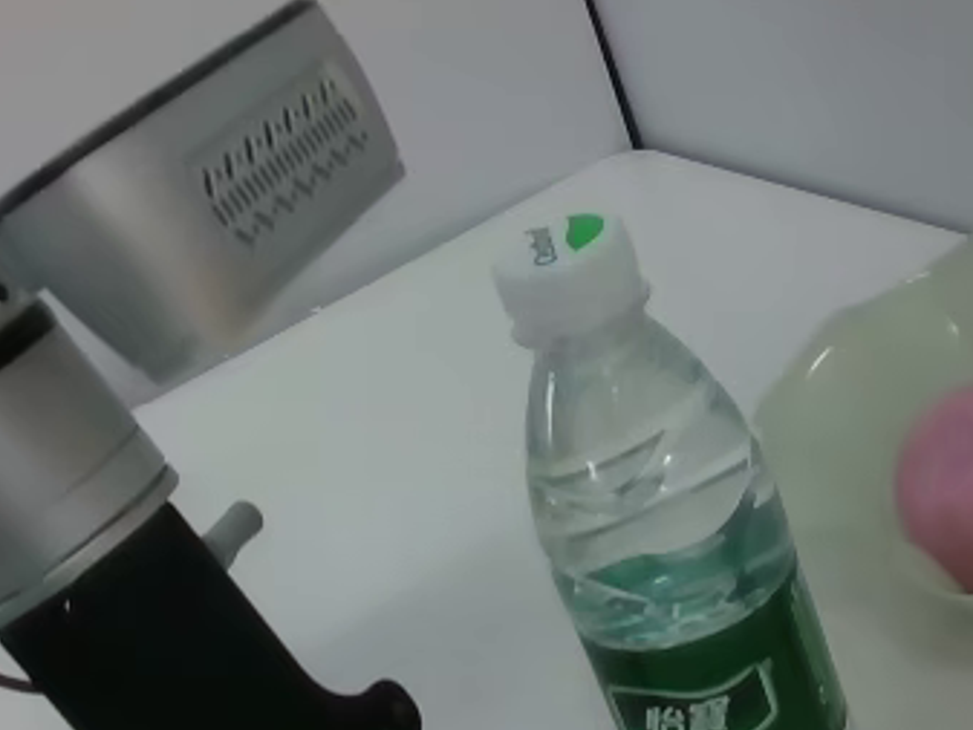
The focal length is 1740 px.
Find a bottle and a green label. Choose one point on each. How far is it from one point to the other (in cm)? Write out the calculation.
Bottle: pixel (656, 506), depth: about 40.6 cm
Green label: pixel (731, 714), depth: about 43.0 cm
Difference in the image plane: about 5.5 cm
Depth difference = 43.0 - 40.6 = 2.4 cm
Total distance = sqrt(difference in the image plane^2 + depth difference^2) = sqrt(5.5^2 + 2.4^2) = 6.0 cm
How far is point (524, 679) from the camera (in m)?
0.577
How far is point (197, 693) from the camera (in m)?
0.365
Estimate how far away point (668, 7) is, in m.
0.868
